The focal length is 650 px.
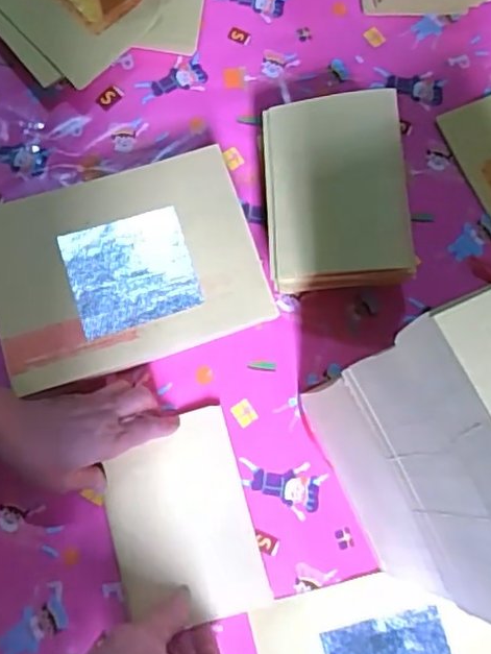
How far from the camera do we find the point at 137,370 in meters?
0.598

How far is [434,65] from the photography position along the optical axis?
695 mm

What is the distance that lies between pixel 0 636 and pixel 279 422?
11.46 inches

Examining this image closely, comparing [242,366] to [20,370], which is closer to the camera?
[20,370]

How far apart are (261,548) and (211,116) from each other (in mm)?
407

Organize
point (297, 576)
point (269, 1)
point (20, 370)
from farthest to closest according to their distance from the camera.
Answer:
point (269, 1), point (297, 576), point (20, 370)

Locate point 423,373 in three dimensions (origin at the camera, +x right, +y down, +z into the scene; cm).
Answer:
(8.8, 2.2, 35.1)

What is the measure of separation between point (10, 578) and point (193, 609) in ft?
0.504

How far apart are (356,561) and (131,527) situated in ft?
0.635

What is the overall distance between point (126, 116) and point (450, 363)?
44.0cm

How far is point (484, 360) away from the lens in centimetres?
31.4

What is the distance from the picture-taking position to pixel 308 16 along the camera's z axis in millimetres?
679

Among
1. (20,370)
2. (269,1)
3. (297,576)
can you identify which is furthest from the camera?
(269,1)

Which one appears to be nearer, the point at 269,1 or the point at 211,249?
the point at 211,249

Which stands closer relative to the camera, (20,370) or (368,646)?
(20,370)

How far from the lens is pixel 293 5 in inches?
26.78

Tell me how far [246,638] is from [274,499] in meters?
0.111

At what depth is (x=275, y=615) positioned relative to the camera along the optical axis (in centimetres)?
58.7

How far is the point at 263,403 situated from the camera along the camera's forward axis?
614 millimetres

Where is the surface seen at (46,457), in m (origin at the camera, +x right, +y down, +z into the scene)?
(-0.147, 0.095, 0.483)

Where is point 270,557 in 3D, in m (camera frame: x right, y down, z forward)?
(0.018, 0.193, 0.596)

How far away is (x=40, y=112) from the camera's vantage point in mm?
618

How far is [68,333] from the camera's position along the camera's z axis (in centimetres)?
53.1
